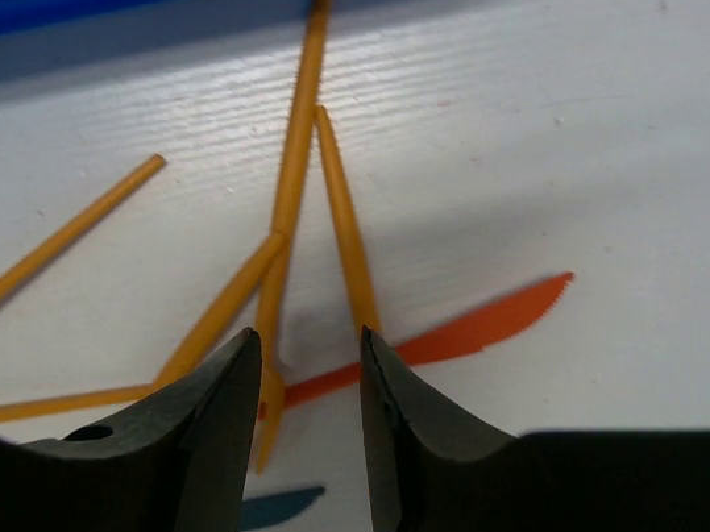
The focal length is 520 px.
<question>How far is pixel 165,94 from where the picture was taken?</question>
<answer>169 mm</answer>
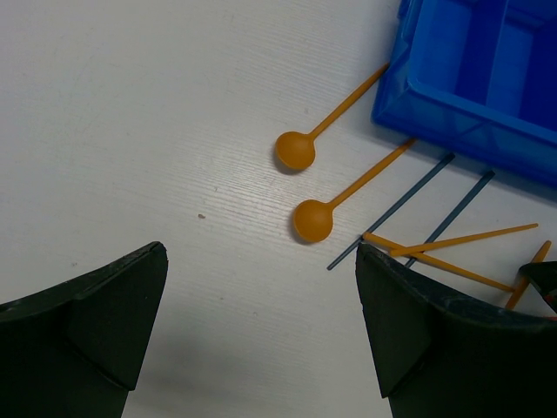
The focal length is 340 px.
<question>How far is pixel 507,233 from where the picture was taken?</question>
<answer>371 mm</answer>
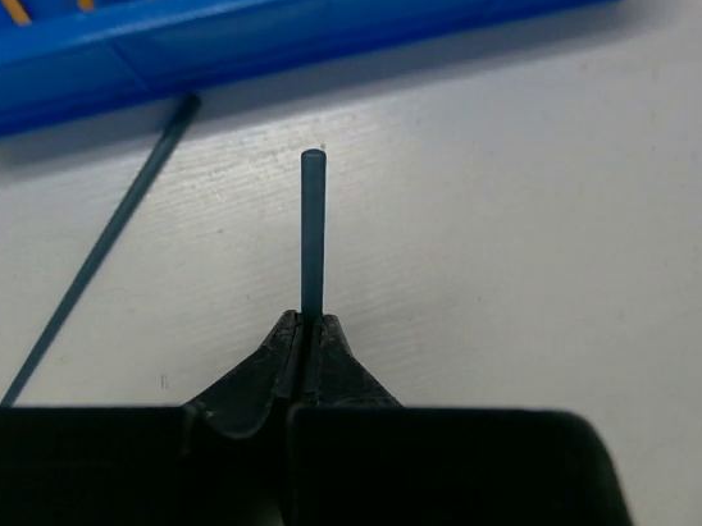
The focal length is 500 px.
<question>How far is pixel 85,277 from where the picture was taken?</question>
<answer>233 mm</answer>
